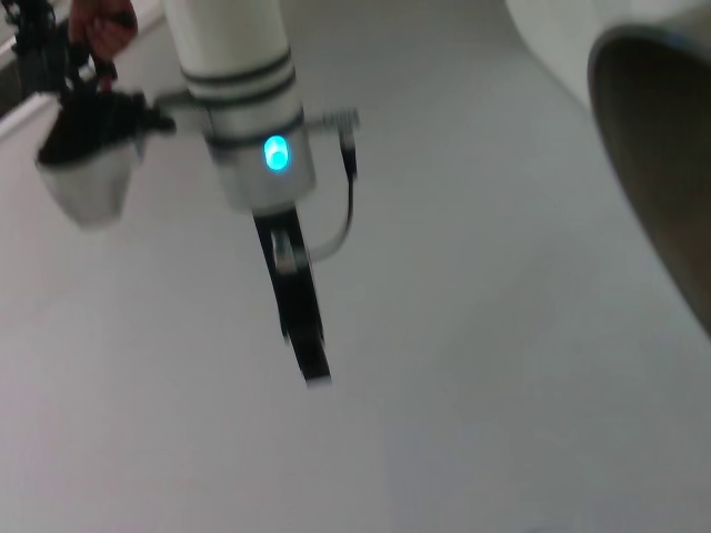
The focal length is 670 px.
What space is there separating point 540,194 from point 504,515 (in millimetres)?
251

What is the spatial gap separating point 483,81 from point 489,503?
357 mm

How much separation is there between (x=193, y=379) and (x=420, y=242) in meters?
0.21

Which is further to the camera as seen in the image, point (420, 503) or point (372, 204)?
point (372, 204)

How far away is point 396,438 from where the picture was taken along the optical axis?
49.4 centimetres

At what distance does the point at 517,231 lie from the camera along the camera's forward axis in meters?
0.54

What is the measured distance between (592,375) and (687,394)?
6.3cm

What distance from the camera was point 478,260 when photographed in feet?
1.77

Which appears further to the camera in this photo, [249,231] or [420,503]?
[249,231]

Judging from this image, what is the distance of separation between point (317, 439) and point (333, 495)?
0.137ft

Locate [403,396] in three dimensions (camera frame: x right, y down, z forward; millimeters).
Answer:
(42, 95, 505)

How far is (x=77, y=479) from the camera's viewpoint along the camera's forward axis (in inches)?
20.36

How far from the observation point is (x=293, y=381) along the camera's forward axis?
1.713ft

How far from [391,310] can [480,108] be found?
0.20 metres

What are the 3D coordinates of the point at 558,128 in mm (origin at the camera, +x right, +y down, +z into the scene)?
(178, -120, 576)

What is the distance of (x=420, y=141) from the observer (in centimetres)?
59.0

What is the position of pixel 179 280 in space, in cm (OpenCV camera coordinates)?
(-14.2, 0.9, 57.0)

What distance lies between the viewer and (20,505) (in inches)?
20.30

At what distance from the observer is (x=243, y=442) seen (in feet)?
1.67

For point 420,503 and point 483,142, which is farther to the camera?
point 483,142

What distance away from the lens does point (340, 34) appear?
654mm
